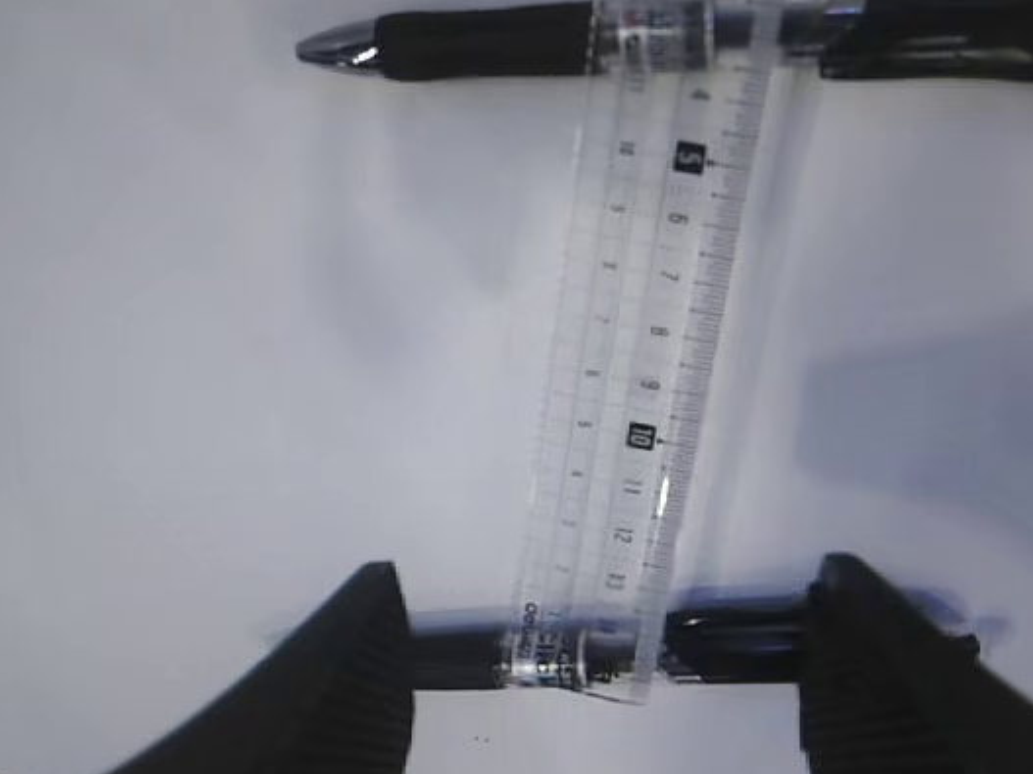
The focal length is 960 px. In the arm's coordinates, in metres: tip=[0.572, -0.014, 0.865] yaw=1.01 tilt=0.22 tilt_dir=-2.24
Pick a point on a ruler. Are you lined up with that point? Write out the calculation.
Ruler: pixel (647, 343)
Spot straight below the gripper: (665, 390)
Error right in the image ~ -0.004 m
Error up in the image ~ 0.008 m
Image right, in the arm's axes = (cos(yaw), sin(yaw)) = (cos(1.01), sin(1.01)) = (0.532, 0.847)
Image up, in the arm's axes = (-sin(yaw), cos(yaw)) = (-0.847, 0.532)
Move = error right * image right + error up * image up = -0.004 * (0.532, 0.847) + 0.008 * (-0.847, 0.532) = (-0.009, 0.001) m
New position = tip + move = (0.572, -0.014) + (-0.009, 0.001) = (0.563, -0.013) m
Length of the move = sqrt((-0.009)**2 + 0.001**2) = 0.009 m
Lined up (within 0.02 m)? 0.009 < 0.02, so yes
